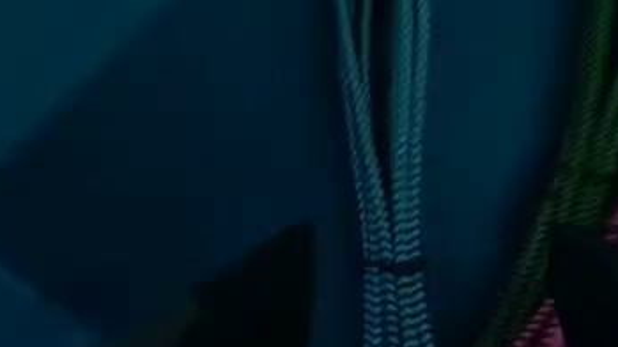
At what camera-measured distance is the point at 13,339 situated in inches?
5.77

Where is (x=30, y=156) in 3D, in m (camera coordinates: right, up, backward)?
(-0.066, 0.004, -0.147)

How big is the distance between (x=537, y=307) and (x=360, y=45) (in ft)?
0.265

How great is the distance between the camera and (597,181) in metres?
0.145

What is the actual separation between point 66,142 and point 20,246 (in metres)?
0.027

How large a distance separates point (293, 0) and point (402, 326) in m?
0.088

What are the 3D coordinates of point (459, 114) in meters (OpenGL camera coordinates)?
(0.042, 0.016, -0.155)

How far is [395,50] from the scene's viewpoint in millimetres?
143

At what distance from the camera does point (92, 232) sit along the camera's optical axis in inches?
5.86

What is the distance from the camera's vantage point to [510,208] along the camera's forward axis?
156 millimetres

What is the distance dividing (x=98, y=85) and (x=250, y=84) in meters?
0.037

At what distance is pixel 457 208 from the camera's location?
15.6 centimetres

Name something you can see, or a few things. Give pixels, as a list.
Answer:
- green cable (610, 94)
- teal cable (385, 165)

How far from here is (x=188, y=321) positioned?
0.227ft

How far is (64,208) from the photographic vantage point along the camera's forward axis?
0.486 feet
